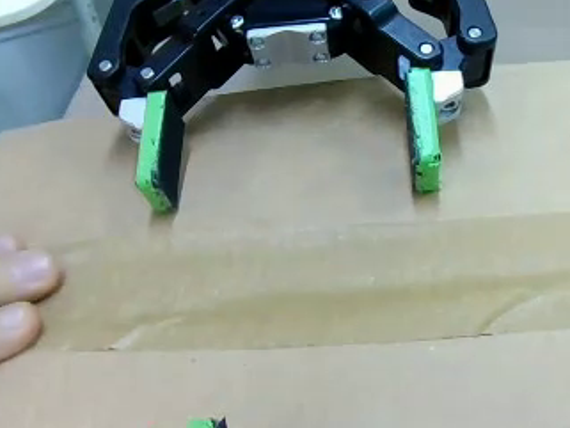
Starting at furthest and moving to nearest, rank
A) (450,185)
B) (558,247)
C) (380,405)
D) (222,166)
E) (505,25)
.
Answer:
1. (505,25)
2. (222,166)
3. (450,185)
4. (558,247)
5. (380,405)

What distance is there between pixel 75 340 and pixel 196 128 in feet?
0.34

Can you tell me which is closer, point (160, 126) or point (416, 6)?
point (160, 126)

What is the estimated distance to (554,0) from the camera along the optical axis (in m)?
0.49

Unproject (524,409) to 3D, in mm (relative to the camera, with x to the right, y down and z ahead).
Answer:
(55, 46, 138)

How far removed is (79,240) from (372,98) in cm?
12.5

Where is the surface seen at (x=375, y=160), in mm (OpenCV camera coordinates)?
(31, -19, 224)

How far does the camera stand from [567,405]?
13.6 cm

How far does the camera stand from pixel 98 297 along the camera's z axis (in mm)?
196

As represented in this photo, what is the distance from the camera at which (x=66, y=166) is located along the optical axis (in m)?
0.26

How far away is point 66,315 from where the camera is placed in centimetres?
19.9

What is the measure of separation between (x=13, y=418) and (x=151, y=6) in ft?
0.52

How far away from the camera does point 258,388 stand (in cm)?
15.6

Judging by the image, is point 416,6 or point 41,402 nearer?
point 41,402

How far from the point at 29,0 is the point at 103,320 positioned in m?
0.65

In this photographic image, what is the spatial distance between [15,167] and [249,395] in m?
0.17

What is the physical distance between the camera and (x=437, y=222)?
18.5cm

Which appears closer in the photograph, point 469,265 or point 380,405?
point 380,405

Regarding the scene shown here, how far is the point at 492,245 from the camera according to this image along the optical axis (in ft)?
0.57

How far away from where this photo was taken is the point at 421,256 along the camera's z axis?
178 mm

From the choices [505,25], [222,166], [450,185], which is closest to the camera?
[450,185]

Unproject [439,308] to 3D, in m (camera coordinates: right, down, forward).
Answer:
(0.040, 0.025, 0.164)

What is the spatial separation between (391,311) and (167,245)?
0.07 metres
